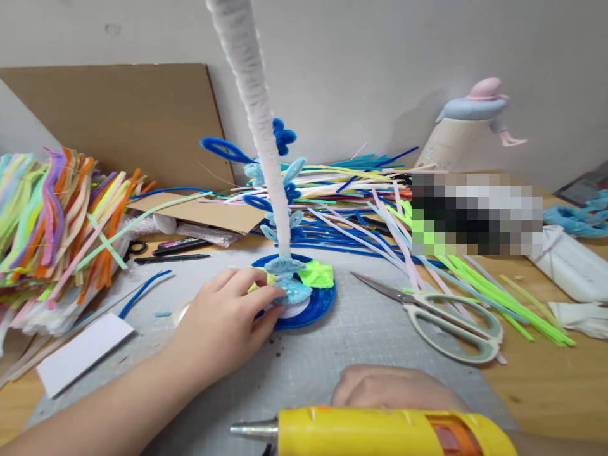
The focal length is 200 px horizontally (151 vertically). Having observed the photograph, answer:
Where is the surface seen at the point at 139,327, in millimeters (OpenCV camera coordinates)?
(-217, 173, 239)

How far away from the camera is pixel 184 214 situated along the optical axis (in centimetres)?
33.9

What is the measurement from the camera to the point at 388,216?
0.376 meters

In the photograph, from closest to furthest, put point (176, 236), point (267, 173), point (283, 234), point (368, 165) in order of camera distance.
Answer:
point (267, 173) < point (283, 234) < point (176, 236) < point (368, 165)

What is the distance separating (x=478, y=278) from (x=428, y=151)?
0.322 m

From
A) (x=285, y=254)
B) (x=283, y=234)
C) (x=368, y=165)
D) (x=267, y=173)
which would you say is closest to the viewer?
(x=267, y=173)

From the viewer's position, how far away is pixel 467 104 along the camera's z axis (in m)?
0.358

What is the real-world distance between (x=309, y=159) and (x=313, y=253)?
0.302 meters

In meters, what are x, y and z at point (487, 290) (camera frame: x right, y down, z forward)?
(0.233, 0.106, 0.291)

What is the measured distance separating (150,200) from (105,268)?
18.7 centimetres

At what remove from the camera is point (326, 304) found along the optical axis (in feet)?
0.829

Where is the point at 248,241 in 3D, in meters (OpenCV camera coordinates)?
(-0.105, 0.032, 0.359)

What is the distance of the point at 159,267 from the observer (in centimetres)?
31.0

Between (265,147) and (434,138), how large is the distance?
402 millimetres

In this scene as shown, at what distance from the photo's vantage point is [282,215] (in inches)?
9.09

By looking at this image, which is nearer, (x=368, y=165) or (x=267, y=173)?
(x=267, y=173)

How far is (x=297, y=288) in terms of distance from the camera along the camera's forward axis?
257mm

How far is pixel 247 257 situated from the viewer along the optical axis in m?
0.330

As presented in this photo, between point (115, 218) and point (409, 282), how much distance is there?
483 mm

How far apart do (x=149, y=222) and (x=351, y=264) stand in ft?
1.182

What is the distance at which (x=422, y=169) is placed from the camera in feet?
1.488

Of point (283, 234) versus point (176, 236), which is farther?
point (176, 236)
